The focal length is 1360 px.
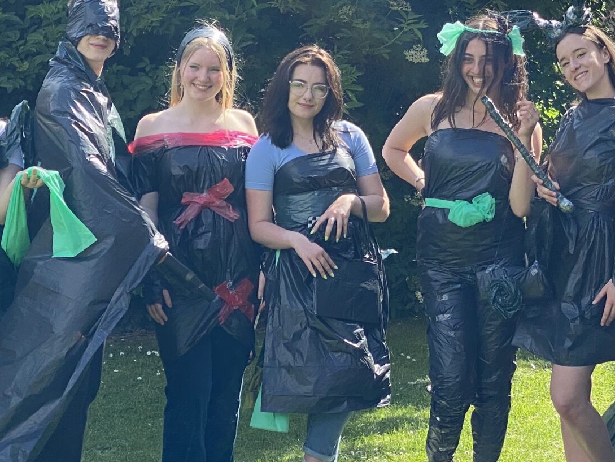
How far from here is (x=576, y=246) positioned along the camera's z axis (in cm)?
494

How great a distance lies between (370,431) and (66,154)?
286cm

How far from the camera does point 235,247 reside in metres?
5.37

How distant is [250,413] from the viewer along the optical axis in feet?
25.8

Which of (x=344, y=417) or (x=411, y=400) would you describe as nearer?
(x=344, y=417)

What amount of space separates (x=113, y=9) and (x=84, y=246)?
925mm

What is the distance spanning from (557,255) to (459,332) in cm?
48

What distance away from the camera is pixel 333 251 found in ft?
17.3

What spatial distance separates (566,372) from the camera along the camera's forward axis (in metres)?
4.98

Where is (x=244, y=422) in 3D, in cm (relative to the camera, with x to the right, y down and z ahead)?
(-35, 106, 760)

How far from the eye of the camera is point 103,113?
17.1ft

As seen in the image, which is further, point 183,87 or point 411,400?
point 411,400

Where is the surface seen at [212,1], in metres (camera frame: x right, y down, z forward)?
(-0.55, -1.33, 7.97)

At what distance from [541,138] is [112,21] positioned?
1714 mm

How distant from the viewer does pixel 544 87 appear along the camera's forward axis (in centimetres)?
891

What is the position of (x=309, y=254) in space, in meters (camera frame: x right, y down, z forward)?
(0.01, 0.09, 5.19)

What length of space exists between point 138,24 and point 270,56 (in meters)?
0.82

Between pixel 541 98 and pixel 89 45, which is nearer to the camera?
pixel 89 45

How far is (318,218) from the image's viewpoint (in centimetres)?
525

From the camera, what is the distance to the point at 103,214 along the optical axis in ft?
16.6

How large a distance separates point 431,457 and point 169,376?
1.10 metres
